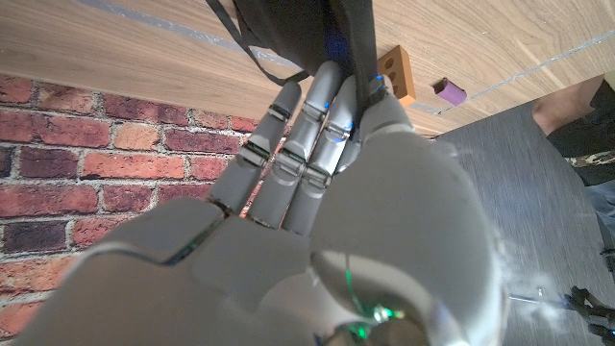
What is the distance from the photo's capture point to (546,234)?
1.49m

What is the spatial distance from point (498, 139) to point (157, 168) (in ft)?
7.30

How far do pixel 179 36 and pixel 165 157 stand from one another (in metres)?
0.29

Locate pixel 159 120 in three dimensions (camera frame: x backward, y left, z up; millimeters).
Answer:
(-550, 393, 143)

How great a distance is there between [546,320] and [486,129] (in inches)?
52.26

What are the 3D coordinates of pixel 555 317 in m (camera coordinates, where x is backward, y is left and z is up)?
(-1.449, -1.656, -0.859)

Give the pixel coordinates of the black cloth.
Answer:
(289, 24)

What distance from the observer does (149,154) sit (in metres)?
0.53

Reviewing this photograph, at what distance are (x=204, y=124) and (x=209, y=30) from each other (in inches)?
11.41

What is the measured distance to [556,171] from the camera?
1.47m

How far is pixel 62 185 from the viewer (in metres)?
0.45

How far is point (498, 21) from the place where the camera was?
1.252 feet

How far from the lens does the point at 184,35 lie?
36.0 cm

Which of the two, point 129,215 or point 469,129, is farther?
point 469,129

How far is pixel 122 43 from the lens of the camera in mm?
365

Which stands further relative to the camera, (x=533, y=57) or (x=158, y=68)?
(x=533, y=57)

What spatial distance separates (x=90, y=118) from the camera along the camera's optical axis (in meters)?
0.49

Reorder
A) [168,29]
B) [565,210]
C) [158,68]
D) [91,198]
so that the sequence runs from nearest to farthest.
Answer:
[168,29], [158,68], [91,198], [565,210]
